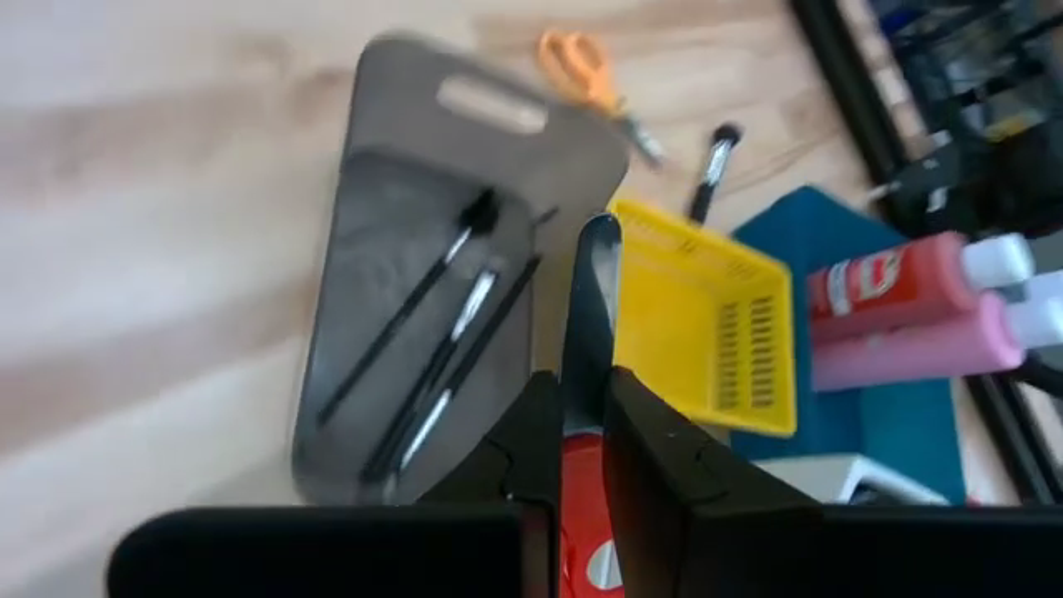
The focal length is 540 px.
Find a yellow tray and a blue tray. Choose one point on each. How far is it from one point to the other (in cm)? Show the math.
Yellow tray: pixel (706, 313), depth ≈ 39.2 cm
Blue tray: pixel (887, 422), depth ≈ 45.2 cm
Gap across the image ≈ 19.8 cm
Depth gap = 45.2 − 39.2 = 6.0 cm
Distance = √(gap across the image² + depth gap²) = √(19.8² + 6.0²) = 20.7 cm
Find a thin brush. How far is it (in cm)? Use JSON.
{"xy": [477, 218], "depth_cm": 31.2}
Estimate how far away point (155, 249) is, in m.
0.231
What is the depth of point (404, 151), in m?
0.293
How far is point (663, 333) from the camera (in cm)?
36.5
